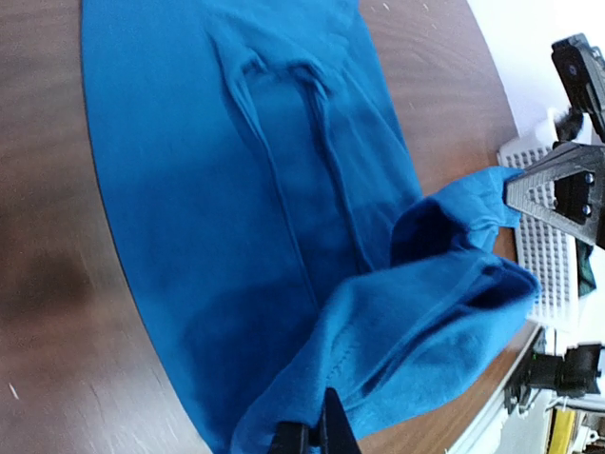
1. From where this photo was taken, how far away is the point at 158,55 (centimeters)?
I'd say 16.8 centimeters.
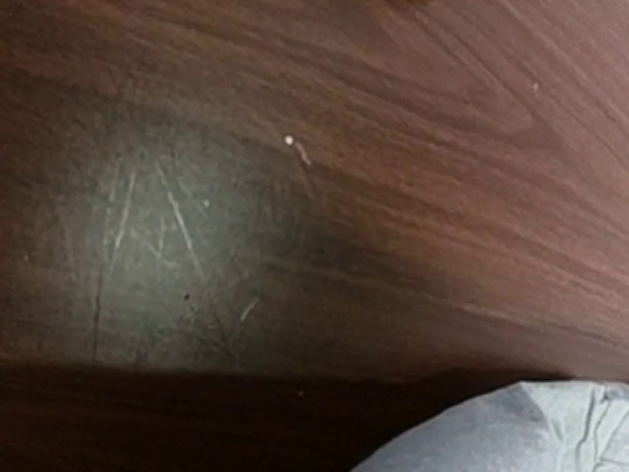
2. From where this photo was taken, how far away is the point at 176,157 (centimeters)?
I'd say 18.6 centimeters.
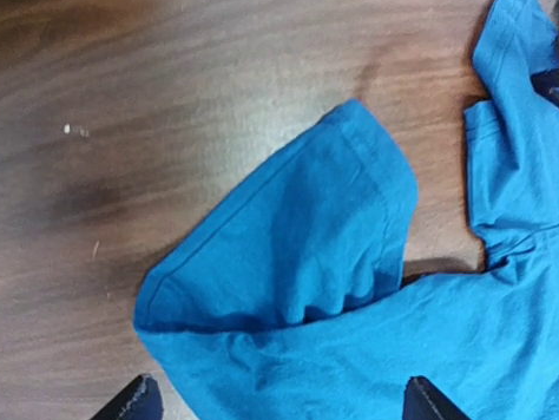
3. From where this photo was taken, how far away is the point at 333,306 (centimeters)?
I'd say 17.2 centimeters.
